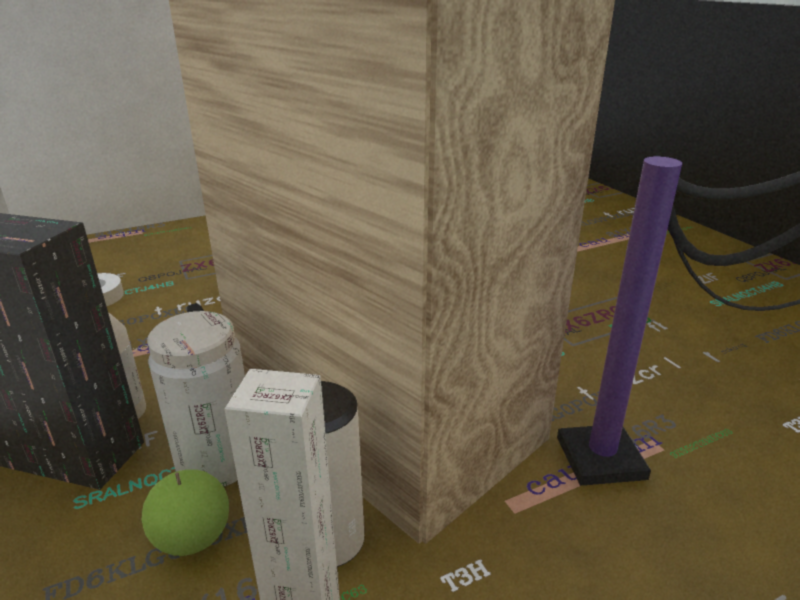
What distance is pixel (210, 301) from the camera at in cm? A rough figure will do. Number only.
79
Quick one: depth of the jar located at (197, 389) in cm? A rough figure will do. Number only.
45
What's the distance to pixel (621, 443) from the camera position in cm? A rough figure will do. Number only.
53
Of pixel (281, 442) and pixel (57, 415), which one is farther from the camera?
pixel (57, 415)
